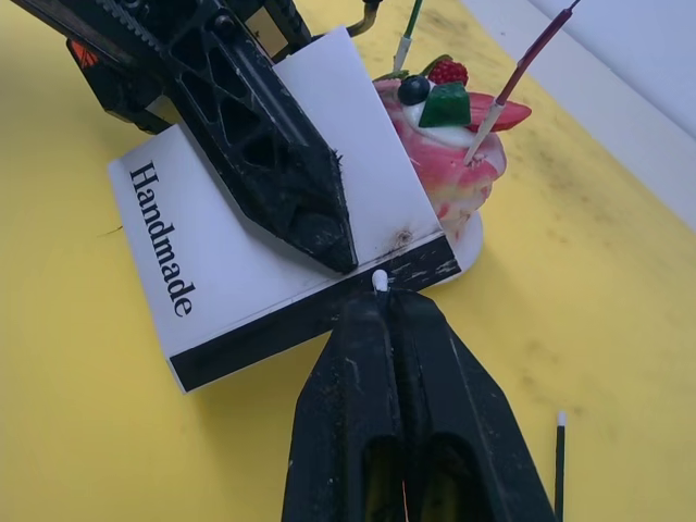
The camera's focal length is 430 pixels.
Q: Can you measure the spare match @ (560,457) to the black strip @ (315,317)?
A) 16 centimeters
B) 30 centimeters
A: A
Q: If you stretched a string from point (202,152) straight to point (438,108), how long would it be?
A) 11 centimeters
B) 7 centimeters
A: A
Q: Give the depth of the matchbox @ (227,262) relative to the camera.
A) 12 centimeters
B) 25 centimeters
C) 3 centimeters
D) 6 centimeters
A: A
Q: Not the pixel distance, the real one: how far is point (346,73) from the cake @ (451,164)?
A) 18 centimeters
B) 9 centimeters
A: B
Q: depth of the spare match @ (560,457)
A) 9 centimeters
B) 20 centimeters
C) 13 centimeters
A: B
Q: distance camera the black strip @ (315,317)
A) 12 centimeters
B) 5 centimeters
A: A
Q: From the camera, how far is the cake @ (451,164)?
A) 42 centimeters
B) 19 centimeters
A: B
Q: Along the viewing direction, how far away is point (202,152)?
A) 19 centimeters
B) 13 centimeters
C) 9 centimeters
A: B
